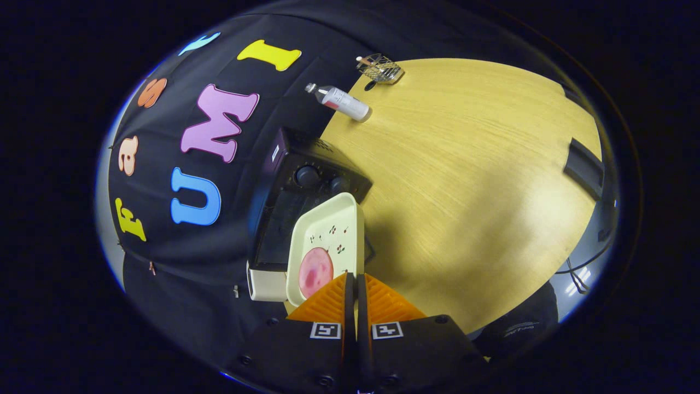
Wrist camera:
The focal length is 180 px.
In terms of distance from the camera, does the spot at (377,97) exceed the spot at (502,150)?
yes

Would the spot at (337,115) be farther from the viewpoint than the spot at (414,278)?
yes

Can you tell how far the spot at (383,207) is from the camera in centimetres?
approx. 34.6 centimetres

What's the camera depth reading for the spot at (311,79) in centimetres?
approx. 59.2 centimetres

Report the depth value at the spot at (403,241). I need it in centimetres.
approx. 29.3 centimetres

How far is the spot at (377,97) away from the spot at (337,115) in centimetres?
approx. 22.2 centimetres

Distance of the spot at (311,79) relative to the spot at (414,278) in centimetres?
approx. 89.4 centimetres

